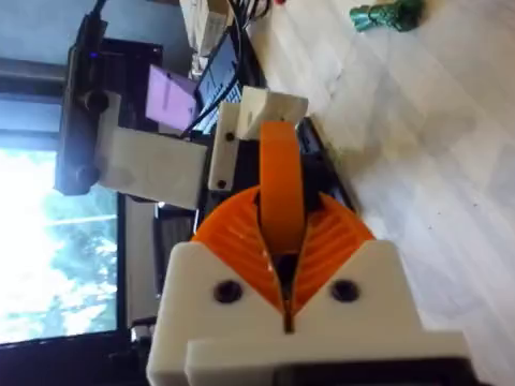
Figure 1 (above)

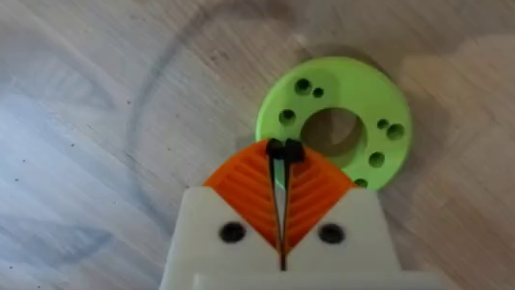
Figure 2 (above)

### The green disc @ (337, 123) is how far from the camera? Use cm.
20.8

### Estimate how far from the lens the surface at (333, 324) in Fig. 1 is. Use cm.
12.5

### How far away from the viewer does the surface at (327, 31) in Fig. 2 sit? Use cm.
19.5

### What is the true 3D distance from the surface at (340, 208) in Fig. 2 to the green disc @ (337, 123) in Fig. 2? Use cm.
7.1

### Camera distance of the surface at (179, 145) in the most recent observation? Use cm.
22.9

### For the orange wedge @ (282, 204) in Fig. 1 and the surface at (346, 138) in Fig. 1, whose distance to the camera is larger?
surface at (346, 138) in Fig. 1

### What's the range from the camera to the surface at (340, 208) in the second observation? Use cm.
15.2

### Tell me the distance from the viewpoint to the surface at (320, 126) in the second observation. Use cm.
21.0

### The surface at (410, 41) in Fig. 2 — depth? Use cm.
19.2

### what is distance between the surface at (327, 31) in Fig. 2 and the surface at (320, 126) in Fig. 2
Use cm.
5.5

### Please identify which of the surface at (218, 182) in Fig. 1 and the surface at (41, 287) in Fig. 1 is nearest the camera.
surface at (218, 182) in Fig. 1

